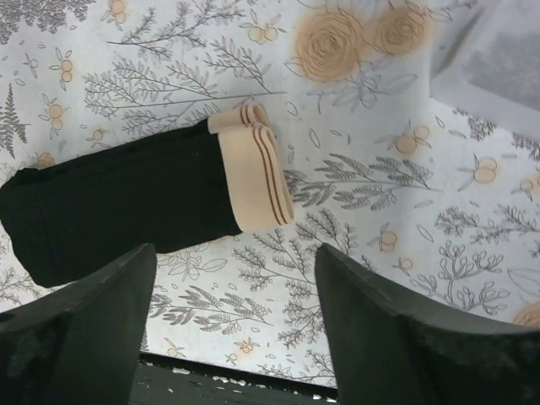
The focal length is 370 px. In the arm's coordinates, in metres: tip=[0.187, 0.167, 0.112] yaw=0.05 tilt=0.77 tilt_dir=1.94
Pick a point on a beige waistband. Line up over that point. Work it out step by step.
Beige waistband: pixel (262, 207)
Where the gripper would land: (272, 217)
Offset right in the picture ≈ -0.006 m
Offset up in the picture ≈ 0.005 m
Picture right, in the arm's axes = (cos(yaw), sin(yaw)) = (cos(0.05), sin(0.05)) = (0.999, 0.050)
Picture up, in the arm's axes = (-sin(yaw), cos(yaw)) = (-0.050, 0.999)
Move = offset right * picture right + offset up * picture up = -0.006 * (0.999, 0.050) + 0.005 * (-0.050, 0.999) = (-0.006, 0.005) m
New position = tip + move = (0.187, 0.167) + (-0.006, 0.005) = (0.181, 0.172) m
Length of the move = sqrt((-0.006)^2 + 0.005^2) = 0.008 m
Lined up already (within 0.02 m)? 0.008 < 0.02, so yes
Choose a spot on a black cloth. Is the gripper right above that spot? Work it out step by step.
Black cloth: pixel (138, 193)
Where the gripper would land: (272, 217)
Offset right in the picture ≈ -0.095 m
Offset up in the picture ≈ 0.011 m
Picture right, in the arm's axes = (cos(yaw), sin(yaw)) = (cos(0.05), sin(0.05)) = (0.999, 0.050)
Picture up, in the arm's axes = (-sin(yaw), cos(yaw)) = (-0.050, 0.999)
Move = offset right * picture right + offset up * picture up = -0.095 * (0.999, 0.050) + 0.011 * (-0.050, 0.999) = (-0.095, 0.006) m
New position = tip + move = (0.187, 0.167) + (-0.095, 0.006) = (0.092, 0.173) m
Length of the move = sqrt((-0.095)^2 + 0.006^2) = 0.095 m
Lined up (within 0.02 m)? 0.095 >= 0.02, so no
